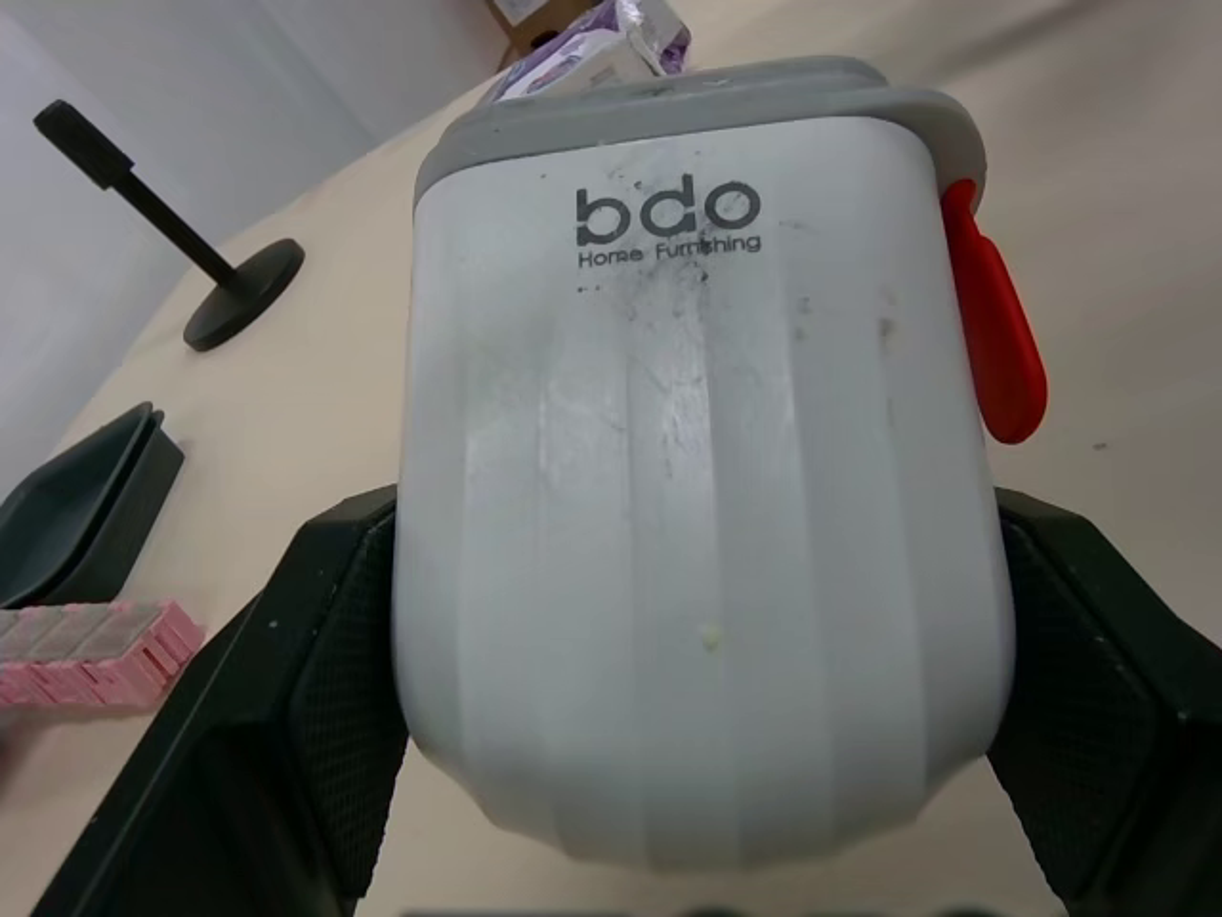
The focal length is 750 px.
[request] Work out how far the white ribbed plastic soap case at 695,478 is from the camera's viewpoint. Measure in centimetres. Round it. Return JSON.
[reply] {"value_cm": 7}
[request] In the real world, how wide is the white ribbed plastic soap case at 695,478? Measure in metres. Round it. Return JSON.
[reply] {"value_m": 0.06}
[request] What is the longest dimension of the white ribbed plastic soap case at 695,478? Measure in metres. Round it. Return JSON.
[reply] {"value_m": 0.08}
